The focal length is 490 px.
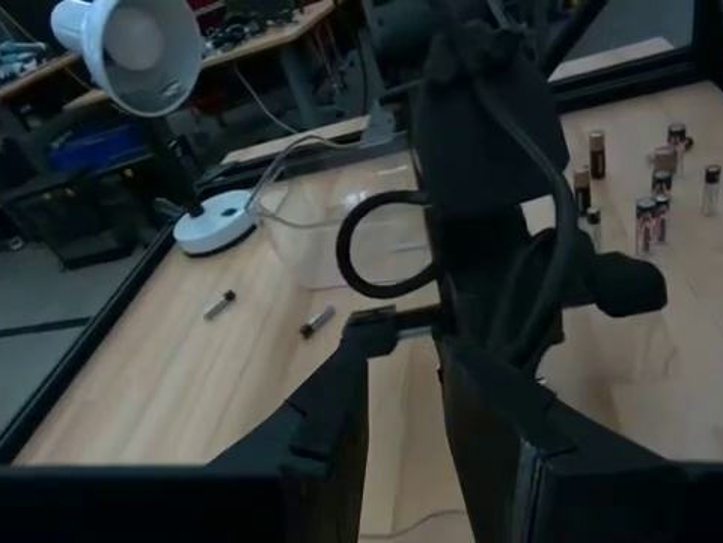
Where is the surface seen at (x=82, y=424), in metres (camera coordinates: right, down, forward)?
(-0.274, 0.150, 0.468)

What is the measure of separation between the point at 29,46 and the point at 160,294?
432.7cm

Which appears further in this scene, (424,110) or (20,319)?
(20,319)

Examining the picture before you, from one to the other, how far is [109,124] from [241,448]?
381.9 cm

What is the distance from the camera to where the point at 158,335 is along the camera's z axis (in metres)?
0.545

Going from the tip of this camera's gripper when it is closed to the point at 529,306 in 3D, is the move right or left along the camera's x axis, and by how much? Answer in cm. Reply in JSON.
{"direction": "right", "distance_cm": 7.0}

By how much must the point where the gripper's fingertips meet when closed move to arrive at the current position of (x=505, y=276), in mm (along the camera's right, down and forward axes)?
(63, -17, 133)

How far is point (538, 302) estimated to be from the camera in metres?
0.221

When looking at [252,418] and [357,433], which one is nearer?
[357,433]

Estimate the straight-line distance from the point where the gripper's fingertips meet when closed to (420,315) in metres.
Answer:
0.198

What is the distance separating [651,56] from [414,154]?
603 mm

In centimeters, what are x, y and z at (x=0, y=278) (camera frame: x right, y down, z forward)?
(-255.0, 4.8, 335.9)

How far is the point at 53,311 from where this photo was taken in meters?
2.691

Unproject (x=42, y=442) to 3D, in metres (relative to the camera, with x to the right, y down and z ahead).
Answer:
(-0.311, 0.167, 0.464)

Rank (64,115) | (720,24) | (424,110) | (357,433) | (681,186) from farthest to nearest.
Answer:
(64,115) → (720,24) → (681,186) → (424,110) → (357,433)

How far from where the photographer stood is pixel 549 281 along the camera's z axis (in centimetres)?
21.5

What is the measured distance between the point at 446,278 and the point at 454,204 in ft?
0.250

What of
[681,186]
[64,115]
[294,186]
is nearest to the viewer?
[681,186]

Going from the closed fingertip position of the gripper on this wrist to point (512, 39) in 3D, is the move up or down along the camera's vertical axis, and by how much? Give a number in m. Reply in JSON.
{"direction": "up", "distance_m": 0.115}

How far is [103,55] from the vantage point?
46.2cm

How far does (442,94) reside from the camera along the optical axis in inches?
7.93

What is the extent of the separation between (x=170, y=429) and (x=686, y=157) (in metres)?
0.556

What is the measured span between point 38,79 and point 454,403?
4044 mm

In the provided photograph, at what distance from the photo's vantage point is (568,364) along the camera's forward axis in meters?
0.347

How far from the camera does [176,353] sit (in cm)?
50.8

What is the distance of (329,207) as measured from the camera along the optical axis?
2.126 feet
